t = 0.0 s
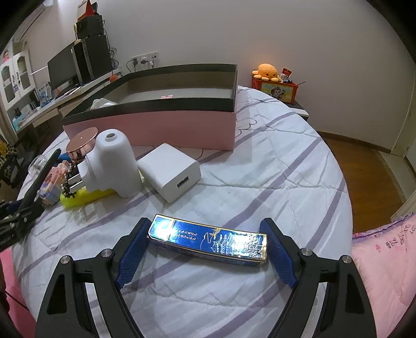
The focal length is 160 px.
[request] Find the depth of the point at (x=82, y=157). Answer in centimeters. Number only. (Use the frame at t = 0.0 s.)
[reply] 12.5
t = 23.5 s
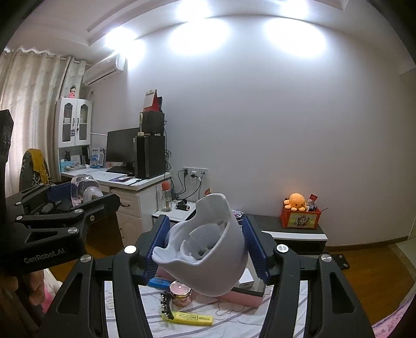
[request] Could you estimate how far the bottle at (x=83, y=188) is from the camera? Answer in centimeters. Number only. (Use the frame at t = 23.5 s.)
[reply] 14.3
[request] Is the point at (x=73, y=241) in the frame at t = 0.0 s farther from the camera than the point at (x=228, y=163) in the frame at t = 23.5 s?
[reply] No
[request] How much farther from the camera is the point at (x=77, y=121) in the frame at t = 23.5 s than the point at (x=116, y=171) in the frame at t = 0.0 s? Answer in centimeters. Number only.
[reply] 147.6
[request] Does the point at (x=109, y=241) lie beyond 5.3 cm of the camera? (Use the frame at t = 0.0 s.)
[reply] Yes
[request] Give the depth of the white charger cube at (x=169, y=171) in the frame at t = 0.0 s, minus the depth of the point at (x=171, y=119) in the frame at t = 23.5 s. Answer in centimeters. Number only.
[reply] -133.2
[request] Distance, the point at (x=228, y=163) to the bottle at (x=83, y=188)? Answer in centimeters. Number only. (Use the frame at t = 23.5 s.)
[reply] 129.9
